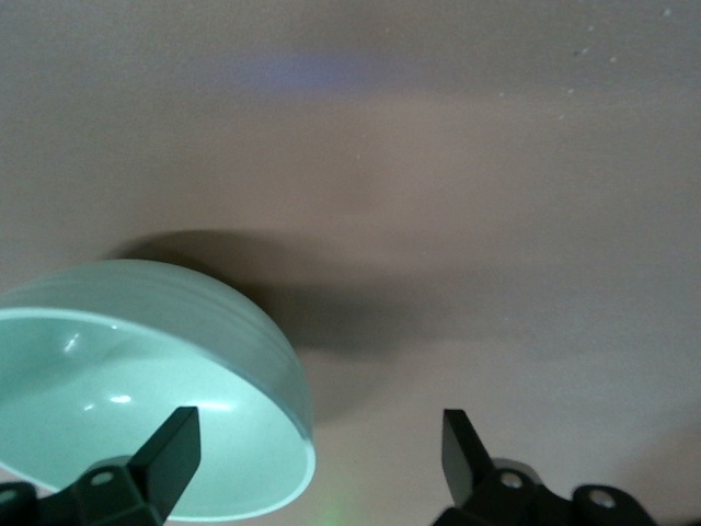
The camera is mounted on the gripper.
Q1. What depth does the camera see the bowl at (153, 385) at in centimetres?
A1. 20.6 centimeters

Q2. Estimate the true distance between point (605, 299) and the bowl at (153, 385). I need it in centimetres.
A2. 20.8 centimeters

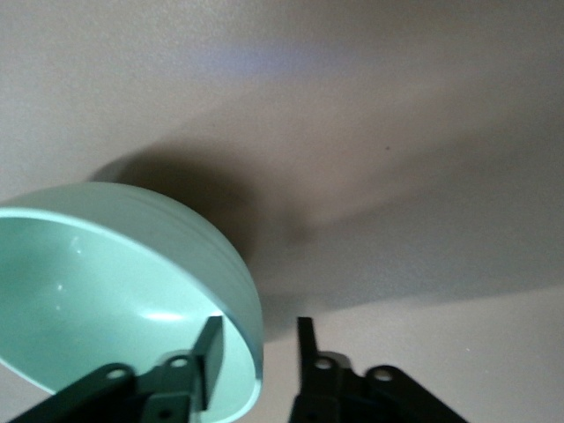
Q3. What depth does the camera see the green bowl at (106, 291) at in centimetres?
A3. 18.7 centimeters

Q4. Estimate the true distance between point (489, 71) and the green bowl at (106, 291). I need it in centimetres.
A4. 20.3 centimeters

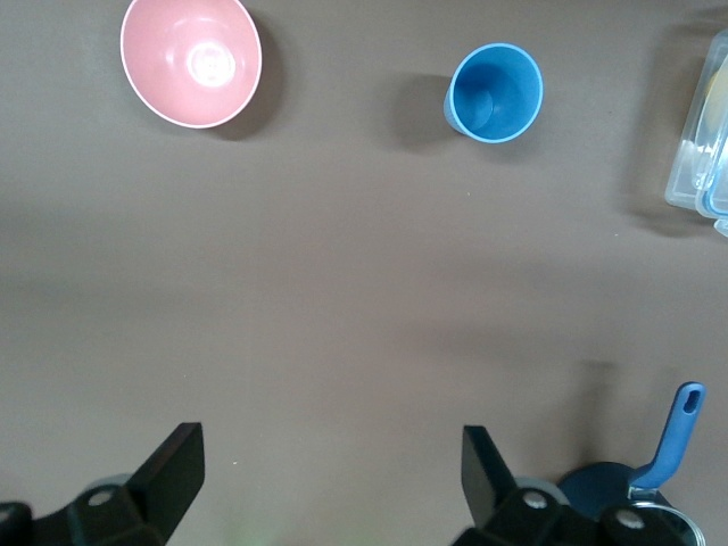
Q5. What depth does the camera see the blue cup at (495, 92) at in centimetres?
A5. 47.8 centimeters

Q6. Estimate the true distance between the pink bowl at (191, 59) and the blue cup at (495, 92). I need it in centimetres.
A6. 33.0 centimeters

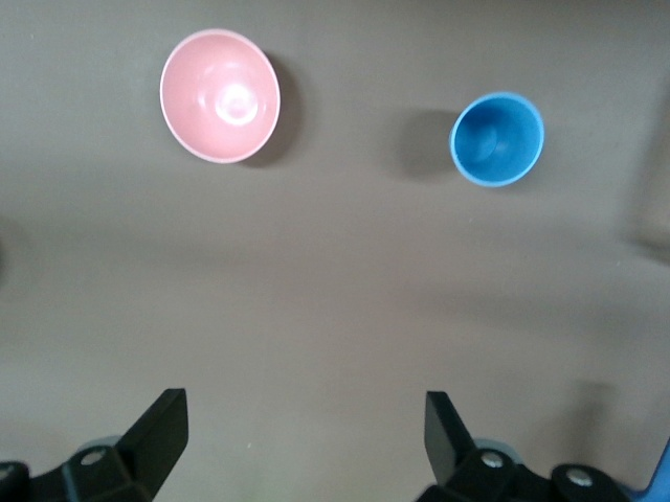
Q7. What depth does the camera see the blue cup at (497, 139) at in centimetres?
A7. 46.9 centimeters

Q8. Estimate the true distance between the blue cup at (497, 139) and the pink bowl at (220, 96). I need it in centimetres.
A8. 33.3 centimeters

